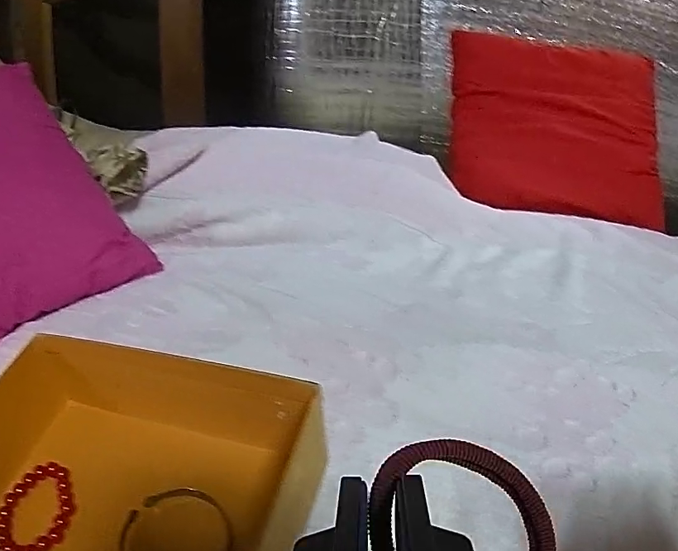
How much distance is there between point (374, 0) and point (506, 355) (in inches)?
32.88

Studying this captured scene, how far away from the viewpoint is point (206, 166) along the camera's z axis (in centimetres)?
64.5

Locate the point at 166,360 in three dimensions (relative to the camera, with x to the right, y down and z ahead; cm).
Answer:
(-9.5, 4.4, 26.5)

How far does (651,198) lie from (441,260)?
0.520m

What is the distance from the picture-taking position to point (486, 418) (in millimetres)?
318

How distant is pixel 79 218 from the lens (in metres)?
0.484

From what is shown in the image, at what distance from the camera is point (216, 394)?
26.7 centimetres

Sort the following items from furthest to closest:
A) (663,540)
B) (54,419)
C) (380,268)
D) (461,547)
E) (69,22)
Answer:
(69,22) → (380,268) → (54,419) → (663,540) → (461,547)

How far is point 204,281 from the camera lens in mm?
502

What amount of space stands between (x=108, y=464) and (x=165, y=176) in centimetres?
44.1

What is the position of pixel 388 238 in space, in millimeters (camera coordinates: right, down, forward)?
(57, -43, 590)

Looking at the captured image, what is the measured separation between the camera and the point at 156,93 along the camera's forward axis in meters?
0.894

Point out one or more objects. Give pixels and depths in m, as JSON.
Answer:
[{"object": "orange box", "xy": [59, 480], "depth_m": 0.251}]

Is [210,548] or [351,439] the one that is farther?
[351,439]

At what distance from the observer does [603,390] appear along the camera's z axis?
13.27 inches

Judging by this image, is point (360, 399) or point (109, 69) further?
point (109, 69)

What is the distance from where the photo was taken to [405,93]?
101.0cm

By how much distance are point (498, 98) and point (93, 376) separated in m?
0.810
